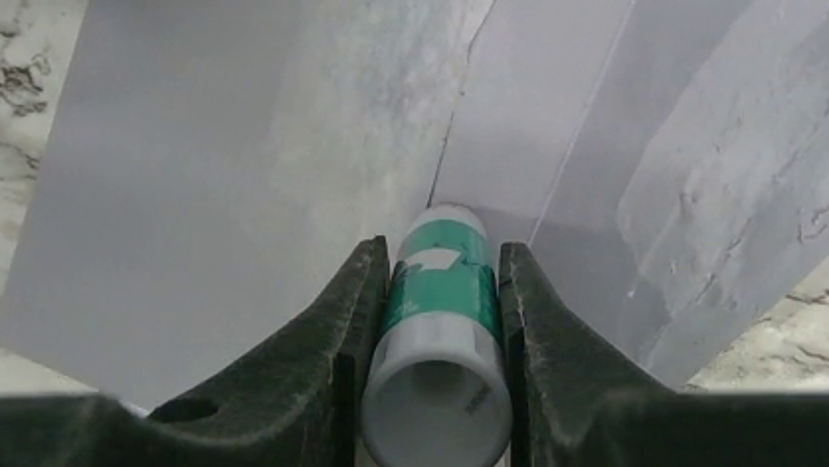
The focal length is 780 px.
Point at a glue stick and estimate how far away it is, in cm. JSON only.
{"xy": [436, 416], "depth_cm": 10.1}
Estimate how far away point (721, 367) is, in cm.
17.9
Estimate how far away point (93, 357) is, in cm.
19.0
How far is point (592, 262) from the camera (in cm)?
17.5
